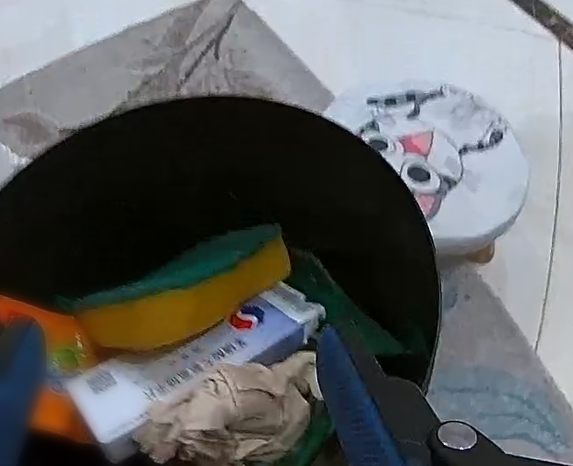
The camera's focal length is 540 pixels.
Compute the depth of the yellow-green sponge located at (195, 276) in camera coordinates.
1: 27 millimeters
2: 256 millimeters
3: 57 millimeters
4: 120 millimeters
2
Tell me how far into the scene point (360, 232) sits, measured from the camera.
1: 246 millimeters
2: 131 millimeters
1
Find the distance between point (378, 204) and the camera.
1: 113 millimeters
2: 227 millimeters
2
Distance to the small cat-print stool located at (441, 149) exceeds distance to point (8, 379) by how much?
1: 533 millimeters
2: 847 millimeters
1
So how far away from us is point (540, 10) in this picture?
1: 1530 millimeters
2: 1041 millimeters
2
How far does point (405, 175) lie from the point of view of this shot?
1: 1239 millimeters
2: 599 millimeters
2
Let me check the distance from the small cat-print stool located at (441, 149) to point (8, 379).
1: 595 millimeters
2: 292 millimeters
1
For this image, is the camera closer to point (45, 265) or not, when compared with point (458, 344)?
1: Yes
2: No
1
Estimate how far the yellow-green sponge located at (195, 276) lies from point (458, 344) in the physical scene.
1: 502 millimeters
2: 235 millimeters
1
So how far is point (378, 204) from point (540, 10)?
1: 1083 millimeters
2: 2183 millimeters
1
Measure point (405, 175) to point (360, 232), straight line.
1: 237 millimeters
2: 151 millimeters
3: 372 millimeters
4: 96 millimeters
3
